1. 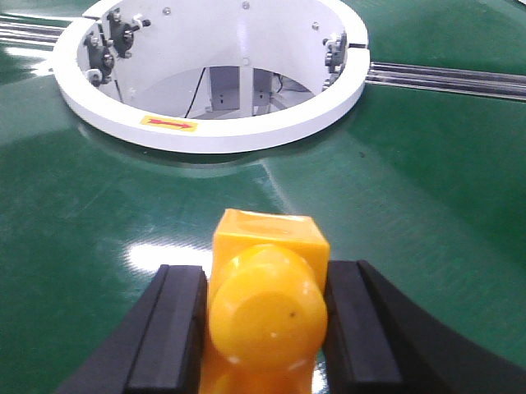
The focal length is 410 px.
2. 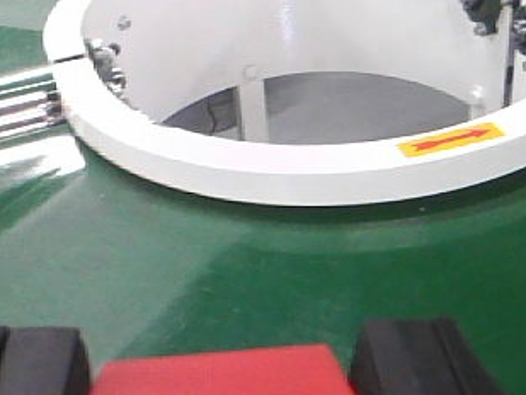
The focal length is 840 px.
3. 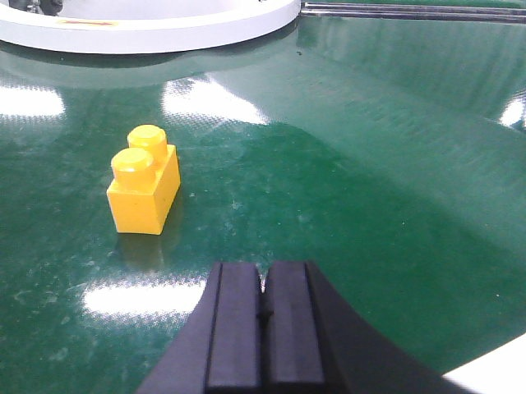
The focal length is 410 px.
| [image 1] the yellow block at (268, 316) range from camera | 0.094 metres |
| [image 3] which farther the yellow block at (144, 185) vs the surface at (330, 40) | the surface at (330, 40) |
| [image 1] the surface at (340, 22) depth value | 0.859 metres |
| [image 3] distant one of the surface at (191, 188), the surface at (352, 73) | the surface at (352, 73) |
